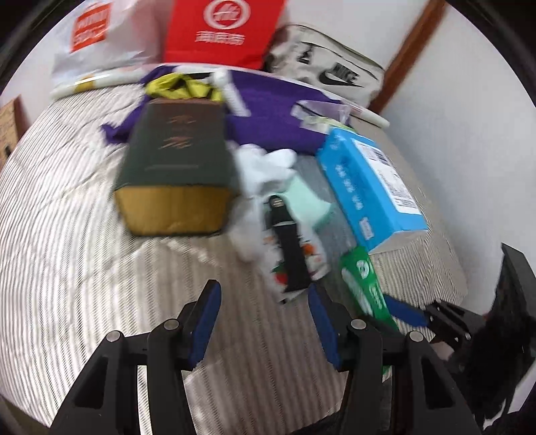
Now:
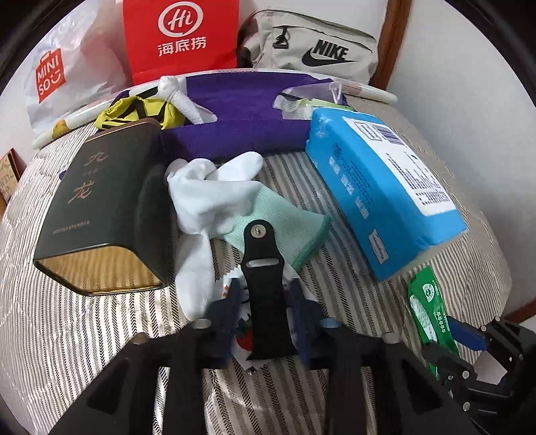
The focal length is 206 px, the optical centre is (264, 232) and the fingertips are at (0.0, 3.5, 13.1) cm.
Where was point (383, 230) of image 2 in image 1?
[371, 218]
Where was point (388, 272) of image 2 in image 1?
[371, 246]
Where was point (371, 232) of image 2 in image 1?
[362, 219]
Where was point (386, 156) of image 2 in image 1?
[377, 171]
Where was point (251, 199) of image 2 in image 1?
[289, 181]
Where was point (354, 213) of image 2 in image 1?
[350, 205]
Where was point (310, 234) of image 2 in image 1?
[320, 213]
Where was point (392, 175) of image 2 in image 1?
[380, 184]
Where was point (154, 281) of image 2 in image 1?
[216, 227]
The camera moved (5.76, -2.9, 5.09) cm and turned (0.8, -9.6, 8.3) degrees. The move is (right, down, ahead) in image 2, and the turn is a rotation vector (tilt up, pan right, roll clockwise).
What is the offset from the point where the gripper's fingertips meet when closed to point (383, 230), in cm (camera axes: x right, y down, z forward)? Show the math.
Match in image 1: (371, 218)
Lens distortion: noticeable, but triangulation still works here
Corrected for the turn = (371, 218) rotated by (-0.8, 9.6, -8.3) degrees = (416, 200)
Parallax in x = 416 - 383 = 33 px
Pixels from centre = 416 - 264 = 152 px
Depth = (focal length · move right - pixels from centre · move ahead) / parallax = (206 · 5.76 - 152 · 5.09) / 33 = (1186.56 - 773.68) / 33 = 412.88 / 33 = 12.5 cm
Right of the camera ≈ 8.1 cm
Down from the camera ≈ -0.1 cm
From the fingertips = (right, down, depth) - fingertips = (8.1, -0.1, 12.5) - (0.0, 3.5, 13.1) = (8.1, -3.6, -0.6) cm
Between the fingers? no
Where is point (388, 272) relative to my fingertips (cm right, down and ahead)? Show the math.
Match in image 1: (371, 246)
Lens distortion: too large to triangulate
Depth by eye ≈ 11.9 cm
Right of the camera ≈ 8.4 cm
Down from the camera ≈ 2.7 cm
From the fingertips = (right, down, depth) - fingertips = (8.4, 2.7, 11.9) - (0.0, 3.5, 13.1) = (8.4, -0.8, -1.2) cm
Between the fingers? no
